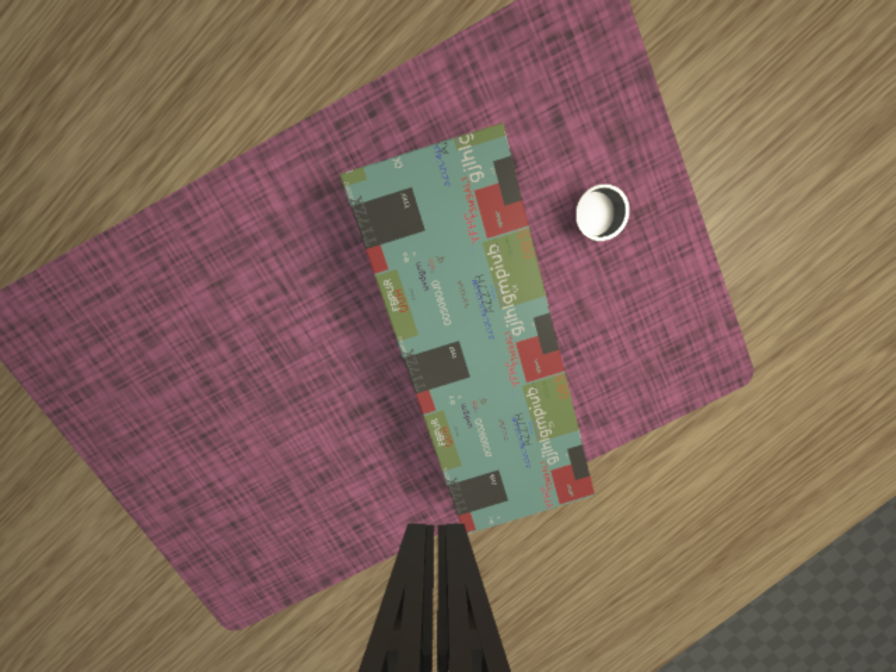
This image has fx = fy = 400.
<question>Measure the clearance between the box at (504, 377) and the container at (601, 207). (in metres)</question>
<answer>0.04 metres.</answer>
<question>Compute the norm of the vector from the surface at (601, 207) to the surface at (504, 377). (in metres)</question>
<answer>0.13 metres.</answer>
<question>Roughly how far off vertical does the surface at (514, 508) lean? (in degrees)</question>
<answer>90°.</answer>
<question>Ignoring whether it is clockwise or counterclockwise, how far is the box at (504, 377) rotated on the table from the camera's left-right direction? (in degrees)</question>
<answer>73°.</answer>
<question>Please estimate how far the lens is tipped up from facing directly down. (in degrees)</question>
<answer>13°.</answer>
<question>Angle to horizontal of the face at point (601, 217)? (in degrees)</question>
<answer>0°.</answer>
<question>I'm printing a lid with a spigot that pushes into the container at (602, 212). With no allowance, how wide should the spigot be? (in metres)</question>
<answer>0.03 metres.</answer>
